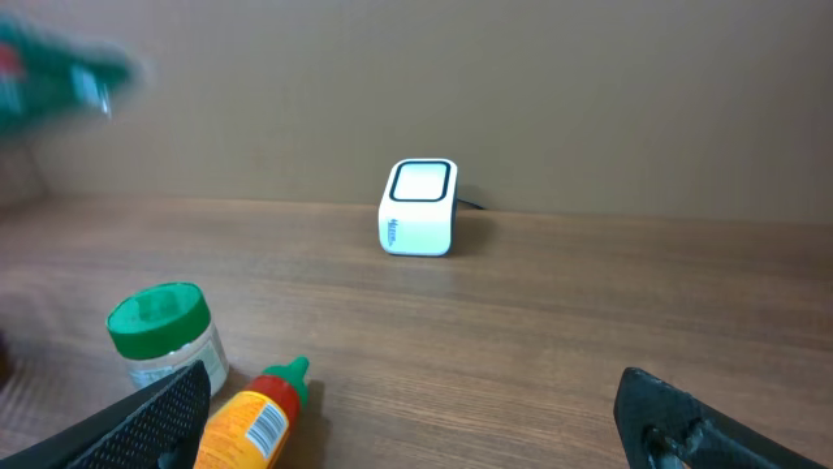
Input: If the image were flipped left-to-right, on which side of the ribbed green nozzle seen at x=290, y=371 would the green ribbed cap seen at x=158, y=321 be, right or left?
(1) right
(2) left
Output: (1) right
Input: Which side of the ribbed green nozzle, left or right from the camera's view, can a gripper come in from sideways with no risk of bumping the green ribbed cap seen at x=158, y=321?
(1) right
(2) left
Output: (1) right
